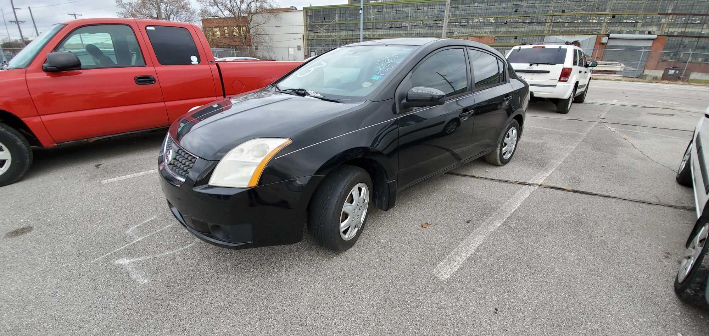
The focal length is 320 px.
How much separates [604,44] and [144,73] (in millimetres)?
59658

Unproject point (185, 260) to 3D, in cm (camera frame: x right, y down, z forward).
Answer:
(-128, 70, 240)

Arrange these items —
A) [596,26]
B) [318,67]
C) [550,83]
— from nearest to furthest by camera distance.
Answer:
[318,67]
[550,83]
[596,26]

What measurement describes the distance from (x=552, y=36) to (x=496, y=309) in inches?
2449

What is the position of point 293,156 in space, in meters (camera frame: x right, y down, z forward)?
(-0.39, -0.07, 1.99)

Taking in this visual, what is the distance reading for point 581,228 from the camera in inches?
115

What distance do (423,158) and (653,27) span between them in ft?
218

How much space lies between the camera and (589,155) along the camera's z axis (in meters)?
5.09

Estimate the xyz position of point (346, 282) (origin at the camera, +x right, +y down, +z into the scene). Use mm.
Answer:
(-56, 799, 2211)

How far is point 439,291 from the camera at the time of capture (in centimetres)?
212

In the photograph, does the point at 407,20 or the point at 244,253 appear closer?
the point at 244,253

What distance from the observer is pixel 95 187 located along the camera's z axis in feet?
11.8

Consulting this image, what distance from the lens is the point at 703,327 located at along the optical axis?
6.09 feet

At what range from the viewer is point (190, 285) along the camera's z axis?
7.03 ft

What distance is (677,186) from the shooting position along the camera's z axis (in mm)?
3955

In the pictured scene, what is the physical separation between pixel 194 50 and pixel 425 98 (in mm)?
3978

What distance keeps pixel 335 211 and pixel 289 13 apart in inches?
2623

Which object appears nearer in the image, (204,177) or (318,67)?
(204,177)

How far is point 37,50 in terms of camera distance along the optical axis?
3650 millimetres

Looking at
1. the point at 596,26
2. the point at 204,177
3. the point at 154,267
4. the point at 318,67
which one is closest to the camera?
the point at 204,177

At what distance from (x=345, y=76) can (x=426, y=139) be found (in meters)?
0.96

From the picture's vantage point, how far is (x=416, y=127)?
2738mm

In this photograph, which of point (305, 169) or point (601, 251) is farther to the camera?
point (601, 251)
